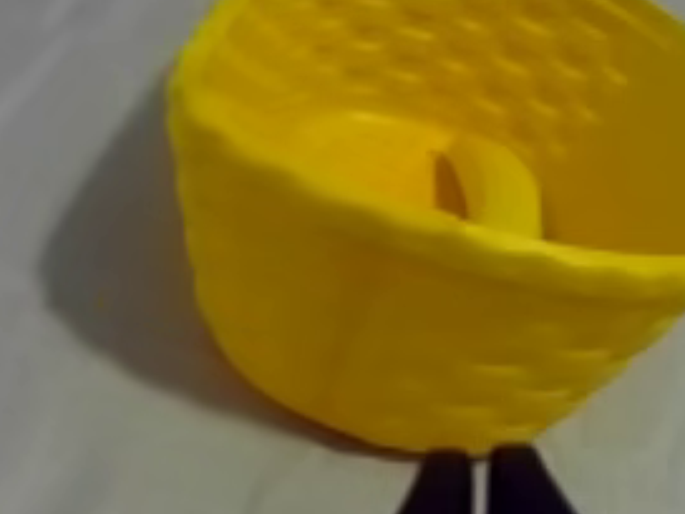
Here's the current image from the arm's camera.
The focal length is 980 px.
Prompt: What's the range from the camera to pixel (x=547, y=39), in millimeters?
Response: 465 mm

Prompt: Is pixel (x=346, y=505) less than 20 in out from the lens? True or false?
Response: True

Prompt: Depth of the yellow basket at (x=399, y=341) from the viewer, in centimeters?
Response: 30.4 cm

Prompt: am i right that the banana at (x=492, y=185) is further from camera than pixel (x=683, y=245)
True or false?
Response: True

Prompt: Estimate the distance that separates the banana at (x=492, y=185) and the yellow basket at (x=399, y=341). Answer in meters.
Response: 0.187 m

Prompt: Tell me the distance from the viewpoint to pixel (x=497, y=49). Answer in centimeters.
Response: 47.7 cm

